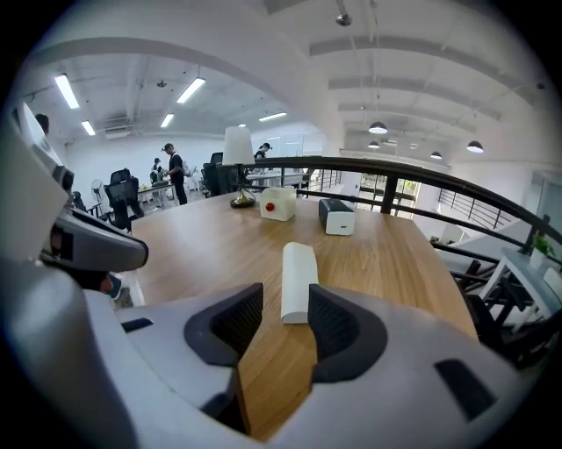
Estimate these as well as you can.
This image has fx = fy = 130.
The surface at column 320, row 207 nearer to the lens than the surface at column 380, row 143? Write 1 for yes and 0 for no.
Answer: 1
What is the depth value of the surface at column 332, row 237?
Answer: Approx. 380mm.
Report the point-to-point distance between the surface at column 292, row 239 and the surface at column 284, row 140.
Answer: Approx. 5830mm.
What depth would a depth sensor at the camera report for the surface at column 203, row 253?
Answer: Approx. 301mm.
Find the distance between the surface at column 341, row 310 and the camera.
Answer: Approx. 65mm.
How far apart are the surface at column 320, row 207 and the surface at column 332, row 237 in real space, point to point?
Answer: Approx. 160mm.
